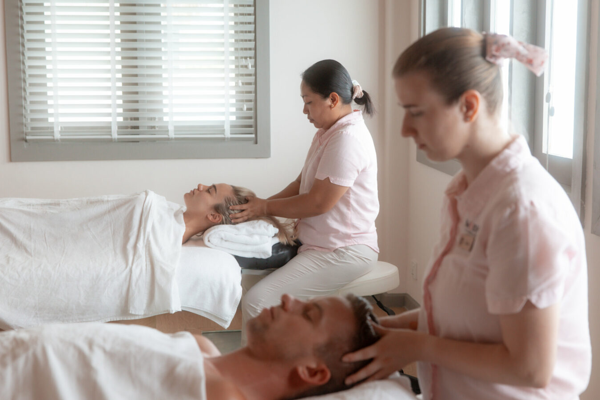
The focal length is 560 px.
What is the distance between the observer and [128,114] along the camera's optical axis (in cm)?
328

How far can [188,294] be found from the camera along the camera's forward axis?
7.04 feet

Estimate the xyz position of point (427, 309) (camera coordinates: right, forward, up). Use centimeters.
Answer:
(24, 107, -21)

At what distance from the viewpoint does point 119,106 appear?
3.27 meters

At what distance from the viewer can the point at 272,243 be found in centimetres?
237

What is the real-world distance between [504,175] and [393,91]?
2381mm

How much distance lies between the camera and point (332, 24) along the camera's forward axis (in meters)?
3.28

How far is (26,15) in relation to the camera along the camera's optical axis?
3145 millimetres

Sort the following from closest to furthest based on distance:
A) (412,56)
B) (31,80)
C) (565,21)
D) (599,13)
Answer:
1. (412,56)
2. (599,13)
3. (565,21)
4. (31,80)

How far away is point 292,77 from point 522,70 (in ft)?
4.90

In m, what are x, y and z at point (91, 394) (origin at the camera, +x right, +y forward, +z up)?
(-0.41, 1.11, -0.38)

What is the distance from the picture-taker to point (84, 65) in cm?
322

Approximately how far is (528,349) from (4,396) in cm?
95

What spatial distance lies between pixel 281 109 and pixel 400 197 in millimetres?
878

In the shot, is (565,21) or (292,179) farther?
(292,179)

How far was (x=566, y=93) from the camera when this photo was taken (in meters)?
1.90

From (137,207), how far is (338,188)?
0.89 meters

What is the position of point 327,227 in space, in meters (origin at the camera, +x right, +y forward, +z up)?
(0.11, 2.16, -0.11)

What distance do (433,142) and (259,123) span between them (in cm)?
248

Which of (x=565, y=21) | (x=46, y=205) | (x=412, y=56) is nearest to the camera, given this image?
(x=412, y=56)

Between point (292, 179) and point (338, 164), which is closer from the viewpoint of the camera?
point (338, 164)

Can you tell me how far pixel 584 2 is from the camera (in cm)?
161
